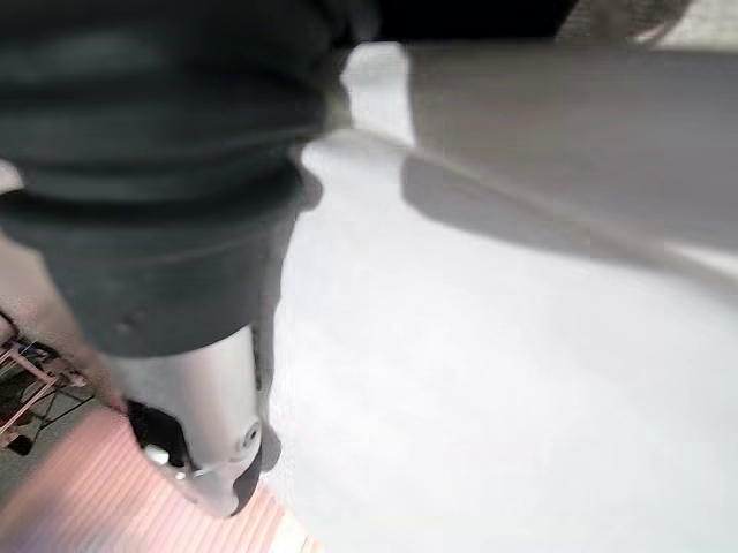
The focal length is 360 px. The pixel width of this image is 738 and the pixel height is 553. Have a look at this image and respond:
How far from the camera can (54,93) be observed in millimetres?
120

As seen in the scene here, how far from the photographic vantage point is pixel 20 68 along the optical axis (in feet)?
0.393

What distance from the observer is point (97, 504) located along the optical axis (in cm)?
124.9
